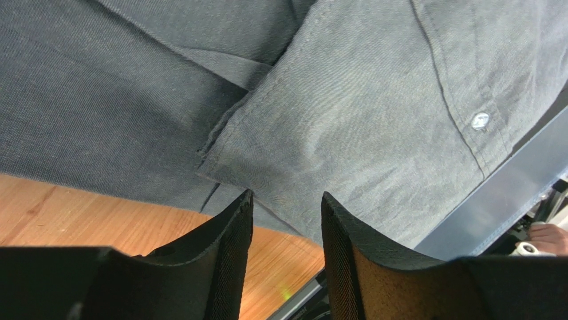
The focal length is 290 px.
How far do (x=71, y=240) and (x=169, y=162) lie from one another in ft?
0.204

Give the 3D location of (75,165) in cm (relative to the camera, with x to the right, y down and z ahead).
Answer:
(-9.1, 0.1, 12.2)

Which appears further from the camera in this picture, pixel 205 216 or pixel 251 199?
pixel 205 216

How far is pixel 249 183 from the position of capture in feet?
0.527

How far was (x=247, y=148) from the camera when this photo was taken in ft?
0.475

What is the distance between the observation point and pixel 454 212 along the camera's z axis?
16.31 inches

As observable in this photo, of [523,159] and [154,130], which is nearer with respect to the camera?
[154,130]

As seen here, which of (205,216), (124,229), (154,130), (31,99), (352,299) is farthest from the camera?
(205,216)

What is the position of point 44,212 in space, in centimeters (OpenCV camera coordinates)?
(-10.9, 2.2, 12.7)

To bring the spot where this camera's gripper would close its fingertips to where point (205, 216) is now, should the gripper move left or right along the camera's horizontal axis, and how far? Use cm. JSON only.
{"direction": "left", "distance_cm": 5.0}

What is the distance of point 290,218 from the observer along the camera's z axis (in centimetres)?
18.4

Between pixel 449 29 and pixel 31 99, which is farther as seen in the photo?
pixel 449 29

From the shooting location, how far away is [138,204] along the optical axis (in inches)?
5.87

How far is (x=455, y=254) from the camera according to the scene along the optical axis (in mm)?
580

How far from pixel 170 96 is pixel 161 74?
0.010 metres

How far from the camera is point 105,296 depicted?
0.110 ft

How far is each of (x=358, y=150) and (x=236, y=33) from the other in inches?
3.55

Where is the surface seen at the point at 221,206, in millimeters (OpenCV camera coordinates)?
(-41, 27, 178)

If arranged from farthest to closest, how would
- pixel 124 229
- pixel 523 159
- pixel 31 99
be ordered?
1. pixel 523 159
2. pixel 124 229
3. pixel 31 99

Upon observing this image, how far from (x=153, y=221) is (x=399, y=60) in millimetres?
156

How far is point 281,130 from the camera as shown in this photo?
142 millimetres

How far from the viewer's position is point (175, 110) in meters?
0.129

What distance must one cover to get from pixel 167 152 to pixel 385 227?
5.96 inches

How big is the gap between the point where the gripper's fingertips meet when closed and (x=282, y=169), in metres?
0.018

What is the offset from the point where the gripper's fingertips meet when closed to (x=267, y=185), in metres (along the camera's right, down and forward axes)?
(-0.011, -0.006, 0.015)

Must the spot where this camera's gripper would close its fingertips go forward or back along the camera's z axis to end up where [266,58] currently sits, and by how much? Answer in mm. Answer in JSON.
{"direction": "back", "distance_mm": 21}
